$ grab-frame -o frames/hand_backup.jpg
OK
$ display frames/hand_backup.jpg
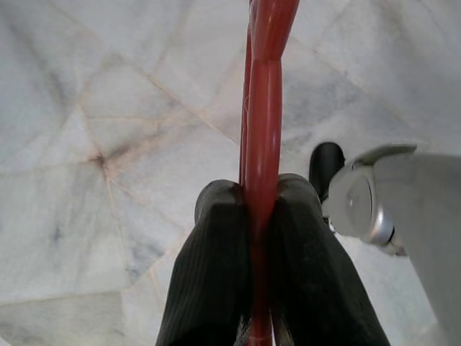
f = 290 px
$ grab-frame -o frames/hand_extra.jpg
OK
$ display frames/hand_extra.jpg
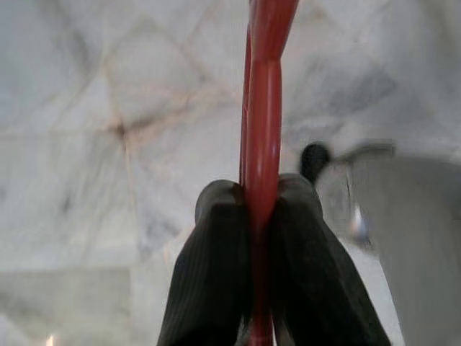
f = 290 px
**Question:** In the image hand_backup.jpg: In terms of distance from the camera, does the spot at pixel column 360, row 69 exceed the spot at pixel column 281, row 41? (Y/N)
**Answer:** Y

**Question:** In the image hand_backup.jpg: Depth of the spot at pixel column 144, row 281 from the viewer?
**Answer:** The camera is 664 mm from the spot at pixel column 144, row 281.

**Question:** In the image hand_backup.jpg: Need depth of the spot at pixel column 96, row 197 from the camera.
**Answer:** 661 mm, roughly.

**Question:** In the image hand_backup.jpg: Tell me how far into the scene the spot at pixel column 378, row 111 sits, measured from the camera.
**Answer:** Depth: 589 mm.

